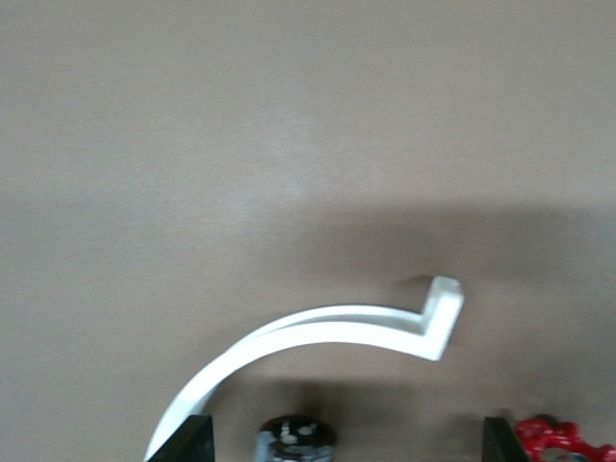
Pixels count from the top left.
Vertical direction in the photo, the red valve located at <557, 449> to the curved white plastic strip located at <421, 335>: up.
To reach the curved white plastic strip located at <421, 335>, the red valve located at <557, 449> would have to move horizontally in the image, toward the left.
